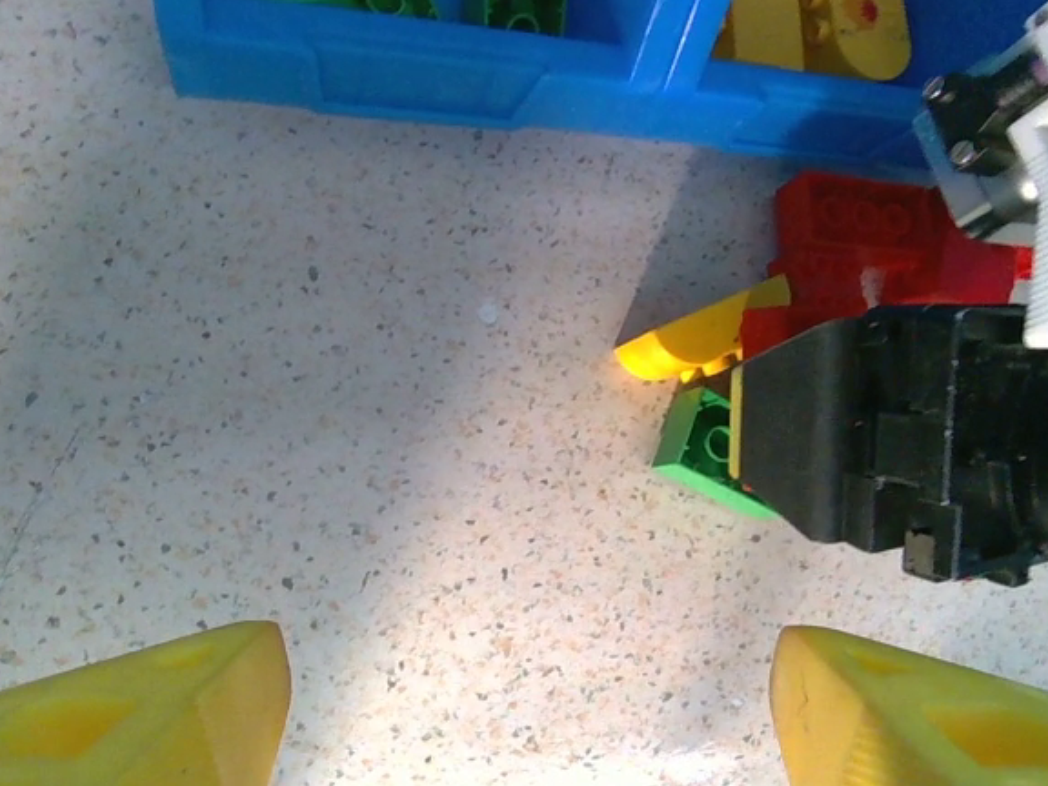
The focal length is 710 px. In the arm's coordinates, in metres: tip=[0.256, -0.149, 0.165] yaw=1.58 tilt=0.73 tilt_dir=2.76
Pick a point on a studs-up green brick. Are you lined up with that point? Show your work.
Studs-up green brick: pixel (515, 4)
Where the gripper would land if lowered straight down: (381, 588)
Offset right in the image: about 0.034 m
Offset up in the image: about 0.205 m
Image right, in the arm's axes = (cos(yaw), sin(yaw)) = (cos(1.58), sin(1.58)) = (-0.009, 1.000)
Image up, in the arm's axes = (-sin(yaw), cos(yaw)) = (-1.000, -0.009)
Move = offset right * image right + offset up * image up = 0.034 * (-0.009, 1.000) + 0.205 * (-1.000, -0.009) = (-0.205, 0.032) m
New position = tip + move = (0.256, -0.149) + (-0.205, 0.032) = (0.051, -0.117) m
Length of the move = sqrt((-0.205)^2 + 0.032^2) = 0.207 m
Lined up (within 0.02 m)? 0.207 >= 0.02, so no
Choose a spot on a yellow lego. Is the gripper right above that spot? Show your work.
Yellow lego: pixel (694, 344)
Where the gripper would land if lowered straight down: (381, 588)
Offset right in the image: about 0.101 m
Offset up in the image: about 0.084 m
Image right, in the arm's axes = (cos(yaw), sin(yaw)) = (cos(1.58), sin(1.58)) = (-0.009, 1.000)
Image up, in the arm's axes = (-sin(yaw), cos(yaw)) = (-1.000, -0.009)
Move = offset right * image right + offset up * image up = 0.101 * (-0.009, 1.000) + 0.084 * (-1.000, -0.009) = (-0.085, 0.100) m
New position = tip + move = (0.256, -0.149) + (-0.085, 0.100) = (0.171, -0.049) m
Length of the move = sqrt((-0.085)^2 + 0.100^2) = 0.131 m
Lined up (within 0.02 m)? 0.131 >= 0.02, so no
